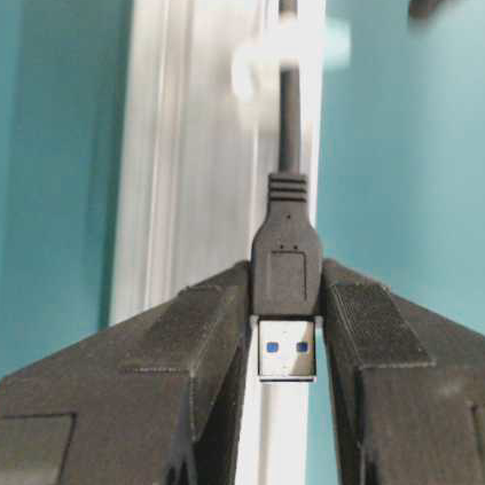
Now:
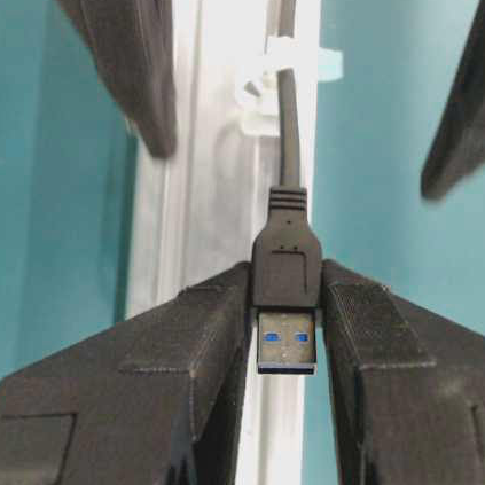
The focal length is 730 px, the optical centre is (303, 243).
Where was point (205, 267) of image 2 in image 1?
[198, 266]
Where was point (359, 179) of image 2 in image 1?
[366, 168]
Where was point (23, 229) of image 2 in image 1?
[1, 221]
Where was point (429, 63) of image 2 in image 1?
[443, 42]
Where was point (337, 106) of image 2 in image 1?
[343, 88]
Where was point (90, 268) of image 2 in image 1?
[73, 264]
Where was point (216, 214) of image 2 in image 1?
[209, 208]
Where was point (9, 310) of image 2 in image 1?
out of view
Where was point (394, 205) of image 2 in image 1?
[404, 197]
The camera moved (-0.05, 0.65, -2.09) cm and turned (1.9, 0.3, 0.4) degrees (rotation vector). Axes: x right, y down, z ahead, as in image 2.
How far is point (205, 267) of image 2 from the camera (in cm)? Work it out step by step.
Same point in image 1: (198, 266)
Lens distortion: small
With the camera's turn undone = (198, 266) rotated by (-1.9, -0.3, -0.4) degrees = (194, 291)
Disparity in y = 291 − 267 = 24 px
Pixels from centre = 291 − 243 = 48 px
Depth = (focal length × move down − pixels from centre × move ahead) ÷ disparity = (730 × 0.65 − 48 × (-2.09)) ÷ 24 = (474.5 − (-100.32)) ÷ 24 = 574.82 ÷ 24 = 24.0 cm
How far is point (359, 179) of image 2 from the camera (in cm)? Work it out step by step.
Same point in image 1: (366, 168)
Lens distortion: small
With the camera's turn undone = (366, 168) rotated by (-1.9, -0.3, -0.4) degrees = (362, 192)
Disparity in y = 192 − 179 = 13 px
Pixels from centre = 192 − 243 = -51 px
Depth = (focal length × move down − pixels from centre × move ahead) ÷ disparity = (730 × 0.65 − (-51) × (-2.09)) ÷ 13 = (474.5 − 106.59) ÷ 13 = 367.91 ÷ 13 = 28.3 cm
